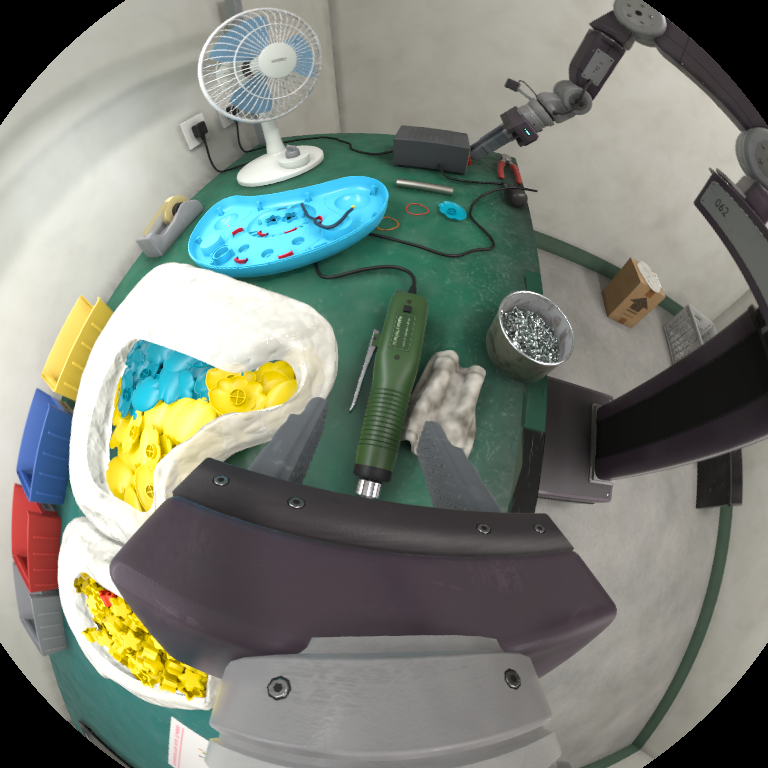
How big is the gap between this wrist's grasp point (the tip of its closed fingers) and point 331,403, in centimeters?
9.5

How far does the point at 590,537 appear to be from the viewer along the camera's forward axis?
817 mm

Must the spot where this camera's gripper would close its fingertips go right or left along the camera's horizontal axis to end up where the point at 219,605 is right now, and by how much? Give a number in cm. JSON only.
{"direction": "left", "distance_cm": 1.9}

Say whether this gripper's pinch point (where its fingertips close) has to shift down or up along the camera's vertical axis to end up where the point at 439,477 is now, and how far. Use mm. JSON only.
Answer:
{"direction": "down", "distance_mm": 18}

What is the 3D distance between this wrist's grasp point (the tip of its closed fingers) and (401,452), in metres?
0.077

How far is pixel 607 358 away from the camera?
1126 mm

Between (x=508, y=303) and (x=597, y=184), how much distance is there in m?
1.480

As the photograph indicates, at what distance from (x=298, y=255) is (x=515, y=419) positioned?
0.989 ft

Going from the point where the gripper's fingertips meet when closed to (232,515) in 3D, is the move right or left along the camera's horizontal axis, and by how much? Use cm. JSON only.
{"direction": "left", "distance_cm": 2.7}

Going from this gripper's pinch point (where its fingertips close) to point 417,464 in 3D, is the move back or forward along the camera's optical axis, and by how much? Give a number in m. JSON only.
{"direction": "forward", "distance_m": 0.061}

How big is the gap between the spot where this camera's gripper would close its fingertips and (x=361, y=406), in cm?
8.4

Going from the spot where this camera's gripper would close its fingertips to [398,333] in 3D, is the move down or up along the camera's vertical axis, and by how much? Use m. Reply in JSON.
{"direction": "up", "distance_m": 0.075}

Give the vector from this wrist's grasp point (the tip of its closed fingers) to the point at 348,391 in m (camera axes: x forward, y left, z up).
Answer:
(0.088, 0.028, 0.021)

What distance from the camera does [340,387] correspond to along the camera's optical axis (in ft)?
0.897

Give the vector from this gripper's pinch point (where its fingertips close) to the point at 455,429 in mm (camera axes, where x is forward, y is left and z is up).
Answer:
(58, -71, -12)

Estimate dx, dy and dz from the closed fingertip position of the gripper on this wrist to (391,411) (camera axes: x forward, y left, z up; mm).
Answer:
(45, -13, 6)

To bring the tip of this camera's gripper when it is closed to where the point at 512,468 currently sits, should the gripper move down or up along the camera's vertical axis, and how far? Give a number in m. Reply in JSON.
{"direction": "down", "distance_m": 0.053}

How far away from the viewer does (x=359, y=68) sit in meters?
0.679

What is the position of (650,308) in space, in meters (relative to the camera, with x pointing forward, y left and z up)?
(1.008, -1.486, 0.421)

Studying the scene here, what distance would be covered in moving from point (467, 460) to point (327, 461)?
0.493 feet
